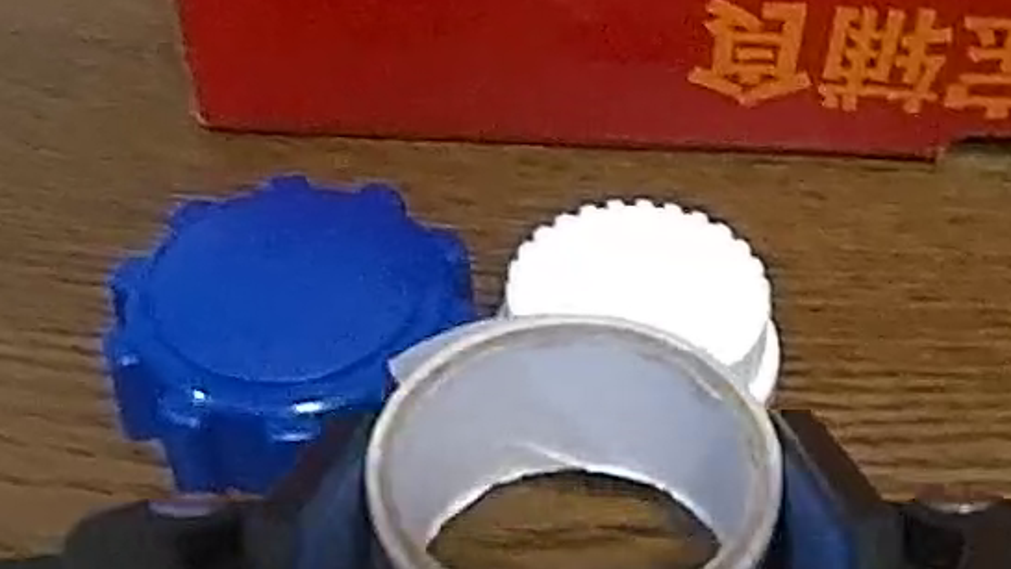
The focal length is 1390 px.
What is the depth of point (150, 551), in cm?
9.4
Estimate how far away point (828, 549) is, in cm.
11.6
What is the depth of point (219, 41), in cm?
23.5
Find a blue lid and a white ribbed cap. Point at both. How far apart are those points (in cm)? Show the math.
Blue lid: pixel (274, 310), depth ≈ 18.8 cm
White ribbed cap: pixel (636, 260), depth ≈ 19.9 cm
Difference in the image plane ≈ 5.1 cm
Depth difference = 19.9 - 18.8 = 1.1 cm
Total distance = √(difference in the image plane² + depth difference²) = √(5.1² + 1.1²) = 5.2 cm
